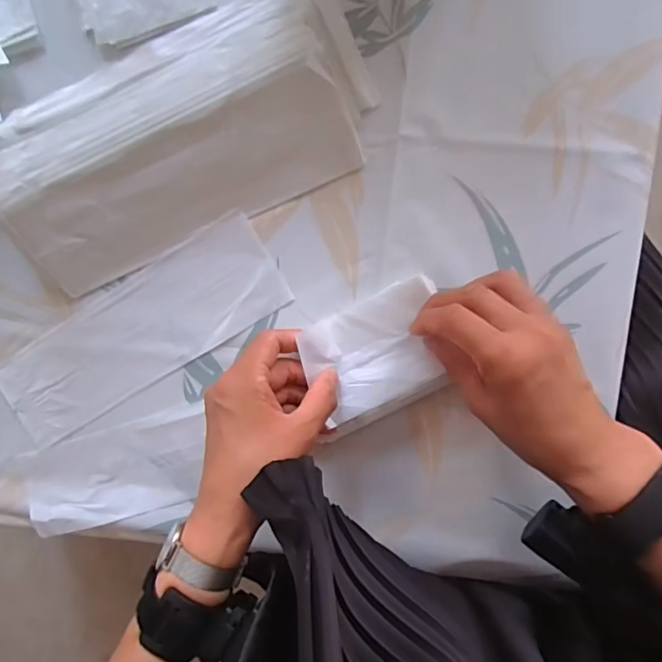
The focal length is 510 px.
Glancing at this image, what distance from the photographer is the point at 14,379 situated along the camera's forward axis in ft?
1.381

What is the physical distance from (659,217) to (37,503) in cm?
94.4

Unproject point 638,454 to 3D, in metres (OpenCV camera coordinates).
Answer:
(0.184, 0.074, 0.310)

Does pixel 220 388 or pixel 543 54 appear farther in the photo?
pixel 543 54

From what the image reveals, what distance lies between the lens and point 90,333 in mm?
414

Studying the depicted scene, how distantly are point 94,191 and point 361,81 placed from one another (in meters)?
0.208

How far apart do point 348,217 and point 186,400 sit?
0.640 ft

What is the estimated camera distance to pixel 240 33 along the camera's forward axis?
36.1 cm

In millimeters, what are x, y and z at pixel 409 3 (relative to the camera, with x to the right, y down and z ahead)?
(56, -234, 374)

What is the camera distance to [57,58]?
15.48 inches

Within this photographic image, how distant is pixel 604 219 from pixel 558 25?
141mm

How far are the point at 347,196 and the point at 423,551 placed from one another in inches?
11.24

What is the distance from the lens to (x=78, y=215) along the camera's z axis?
1.231 feet

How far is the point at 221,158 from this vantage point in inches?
14.53

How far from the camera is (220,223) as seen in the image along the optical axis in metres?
0.390

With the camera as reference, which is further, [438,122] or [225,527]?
[438,122]

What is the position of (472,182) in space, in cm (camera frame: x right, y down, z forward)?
(10.3, -10.9, 38.1)

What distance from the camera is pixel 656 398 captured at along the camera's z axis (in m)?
0.377

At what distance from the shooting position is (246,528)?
30.8cm

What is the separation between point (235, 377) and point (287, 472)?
0.070m

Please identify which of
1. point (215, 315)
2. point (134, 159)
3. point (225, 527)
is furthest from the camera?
point (215, 315)

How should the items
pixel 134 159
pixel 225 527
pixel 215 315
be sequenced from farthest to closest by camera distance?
pixel 215 315 → pixel 134 159 → pixel 225 527

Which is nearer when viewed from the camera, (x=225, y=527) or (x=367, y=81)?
(x=225, y=527)
